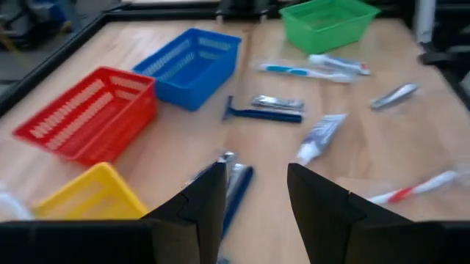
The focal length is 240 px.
**Question:** Quick check: fingertips to the yellow basket @ (97, 197), along the approach axis, how far?
**Answer:** About 4.5 in

**Question:** Please state the horizontal and vertical adjustment that aligns the gripper's axis with the toothbrush @ (338, 77).
**Answer:** 6.1 in right, 0.4 in up

**Question:** In gripper-forward terms, how far away is the toothbrush @ (338, 77) from the tips?
**Answer:** About 11.8 in

**Question:** Report the horizontal and vertical correction that brings the gripper in line with the yellow basket @ (97, 197).
**Answer:** 6.3 in left, 3.7 in down

